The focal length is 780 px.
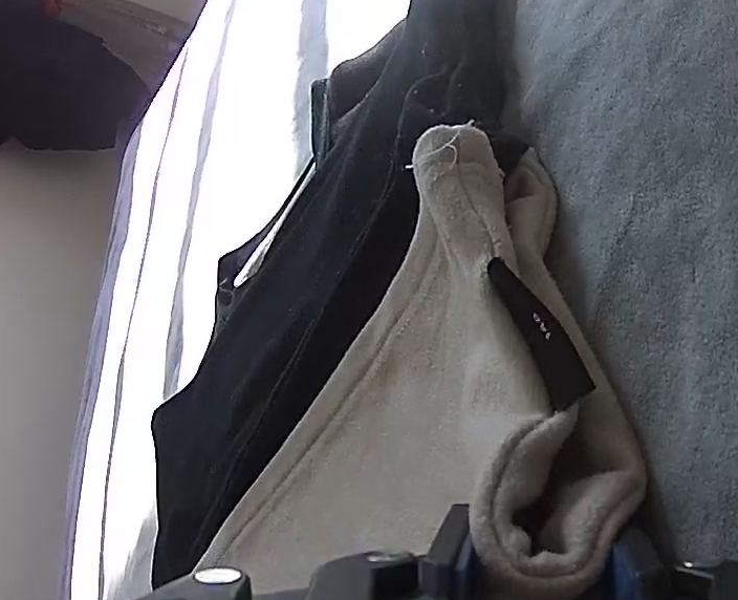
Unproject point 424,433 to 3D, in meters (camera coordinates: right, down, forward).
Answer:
(0.013, 0.033, 0.191)

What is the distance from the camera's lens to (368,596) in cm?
8.7

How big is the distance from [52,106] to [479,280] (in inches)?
99.25

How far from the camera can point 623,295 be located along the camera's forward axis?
0.160 metres

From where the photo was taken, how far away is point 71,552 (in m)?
1.151

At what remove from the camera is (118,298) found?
4.350 ft

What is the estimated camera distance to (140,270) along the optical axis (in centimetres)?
110.3

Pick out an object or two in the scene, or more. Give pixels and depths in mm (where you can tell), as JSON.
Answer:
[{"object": "black garment", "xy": [319, 269]}, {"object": "cream garment", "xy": [403, 394], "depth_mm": 203}, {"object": "black tag", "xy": [544, 331], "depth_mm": 147}]

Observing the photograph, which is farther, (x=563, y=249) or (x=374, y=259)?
(x=374, y=259)

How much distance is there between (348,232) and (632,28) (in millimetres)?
142

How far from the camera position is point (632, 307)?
0.514 feet

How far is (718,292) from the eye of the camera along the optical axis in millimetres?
138

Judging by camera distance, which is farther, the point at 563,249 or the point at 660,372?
the point at 563,249

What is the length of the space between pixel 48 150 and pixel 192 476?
93.19 inches

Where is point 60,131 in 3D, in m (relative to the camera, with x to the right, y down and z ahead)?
(-1.044, -0.552, 2.413)

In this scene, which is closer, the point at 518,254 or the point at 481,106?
the point at 518,254

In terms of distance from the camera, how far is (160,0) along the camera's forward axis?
2602 mm

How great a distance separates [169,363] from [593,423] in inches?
23.04
